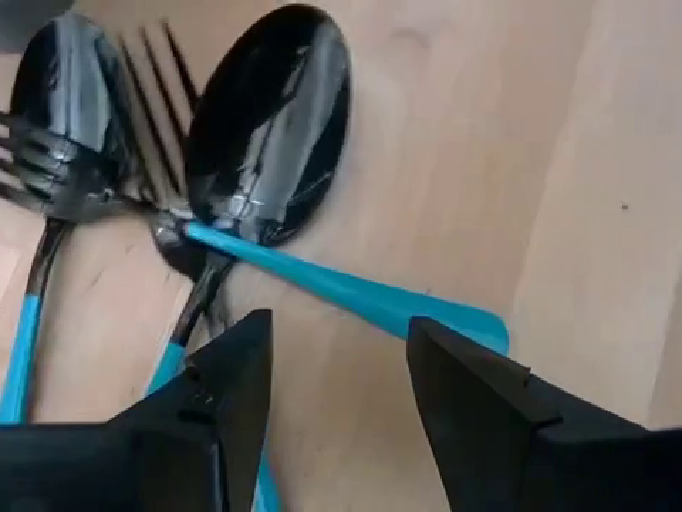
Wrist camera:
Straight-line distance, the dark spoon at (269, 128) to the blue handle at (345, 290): two inches.
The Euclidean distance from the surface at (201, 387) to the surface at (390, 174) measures three inches.
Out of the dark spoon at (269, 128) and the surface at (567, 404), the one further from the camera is the dark spoon at (269, 128).
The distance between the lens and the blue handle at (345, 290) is five inches.
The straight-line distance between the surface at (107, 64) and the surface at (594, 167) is six inches.
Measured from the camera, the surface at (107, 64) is five inches away.
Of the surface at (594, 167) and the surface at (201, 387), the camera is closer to the surface at (201, 387).
